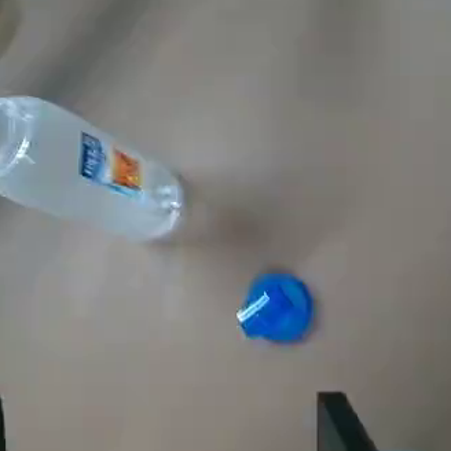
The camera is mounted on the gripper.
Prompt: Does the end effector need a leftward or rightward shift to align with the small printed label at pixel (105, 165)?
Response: left

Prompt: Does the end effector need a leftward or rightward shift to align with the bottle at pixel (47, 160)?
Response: left

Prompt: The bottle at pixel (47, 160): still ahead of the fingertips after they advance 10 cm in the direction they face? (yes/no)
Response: Yes.

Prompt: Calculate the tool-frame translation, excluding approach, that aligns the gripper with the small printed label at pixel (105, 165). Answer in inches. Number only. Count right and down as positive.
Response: [-2.8, -2.2]

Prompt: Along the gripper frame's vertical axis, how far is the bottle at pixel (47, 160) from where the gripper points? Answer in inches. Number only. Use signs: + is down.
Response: -2.5

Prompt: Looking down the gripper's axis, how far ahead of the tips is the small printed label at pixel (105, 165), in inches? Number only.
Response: 12.9

